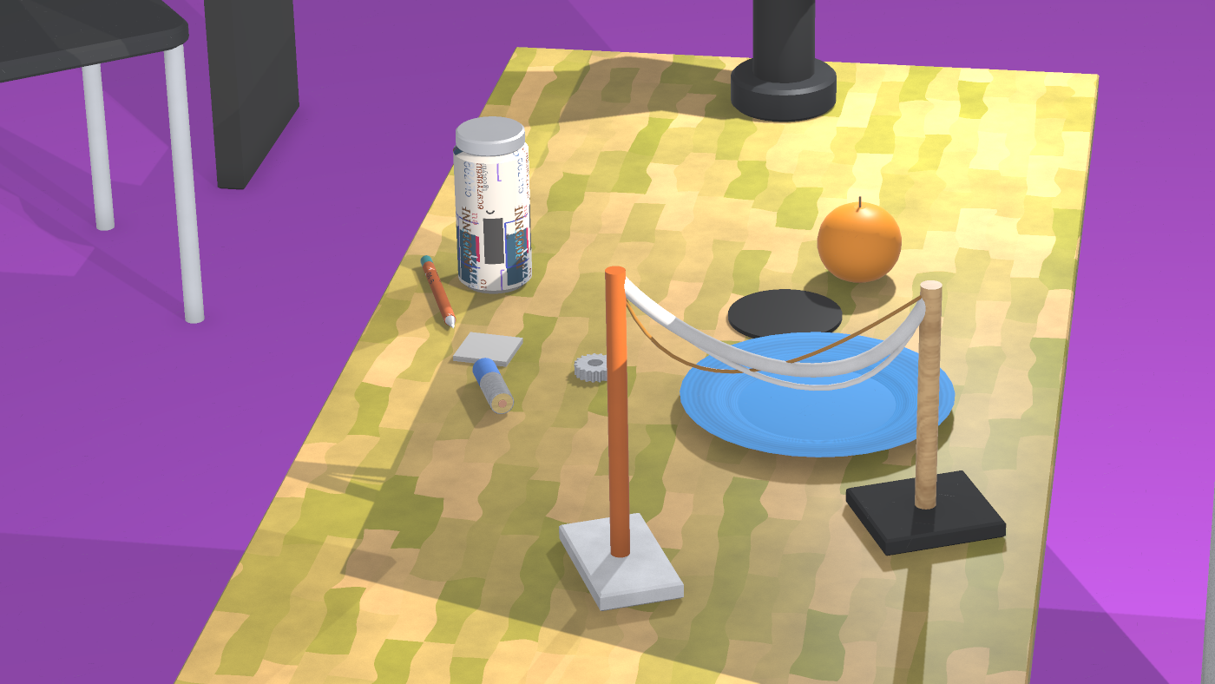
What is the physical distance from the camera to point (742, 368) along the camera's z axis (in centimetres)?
263.9

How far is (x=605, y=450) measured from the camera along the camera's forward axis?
9.406 feet

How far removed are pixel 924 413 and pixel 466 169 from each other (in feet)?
1.932

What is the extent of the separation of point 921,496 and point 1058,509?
174.8cm

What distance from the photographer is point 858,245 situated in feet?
10.208

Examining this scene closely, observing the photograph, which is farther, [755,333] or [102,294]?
[102,294]

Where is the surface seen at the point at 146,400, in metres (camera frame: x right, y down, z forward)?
(-0.646, 0.082, 4.770)

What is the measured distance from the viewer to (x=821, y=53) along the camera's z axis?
591.6 centimetres

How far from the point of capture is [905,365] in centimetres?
297.5

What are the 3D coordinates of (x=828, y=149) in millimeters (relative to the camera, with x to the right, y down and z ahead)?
(223, -194, 3439)

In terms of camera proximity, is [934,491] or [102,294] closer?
[934,491]

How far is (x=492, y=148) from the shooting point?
3081mm

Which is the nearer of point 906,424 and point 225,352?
point 906,424

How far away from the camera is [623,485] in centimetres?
264.7

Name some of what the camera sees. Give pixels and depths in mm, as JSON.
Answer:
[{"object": "plate", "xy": [811, 414], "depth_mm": 2911}, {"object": "pen", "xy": [438, 291], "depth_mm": 3130}]

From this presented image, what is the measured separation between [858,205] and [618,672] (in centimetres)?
72.7

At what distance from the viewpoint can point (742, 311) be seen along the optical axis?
10.159 ft

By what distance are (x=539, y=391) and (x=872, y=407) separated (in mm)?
291
